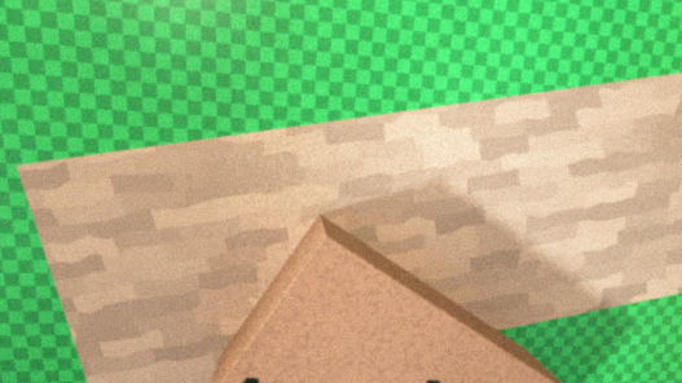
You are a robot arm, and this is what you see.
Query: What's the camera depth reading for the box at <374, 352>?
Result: 0.257 m.
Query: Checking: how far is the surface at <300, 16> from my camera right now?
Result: 0.271 m.
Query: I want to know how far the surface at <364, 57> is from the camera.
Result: 0.282 m.
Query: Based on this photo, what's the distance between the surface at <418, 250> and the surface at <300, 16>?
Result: 0.208 m.
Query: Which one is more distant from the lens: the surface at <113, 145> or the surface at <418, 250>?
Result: The surface at <418, 250>.
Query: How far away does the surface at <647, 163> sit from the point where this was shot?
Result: 0.327 m.
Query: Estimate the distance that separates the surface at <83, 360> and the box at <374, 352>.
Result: 0.237 m.
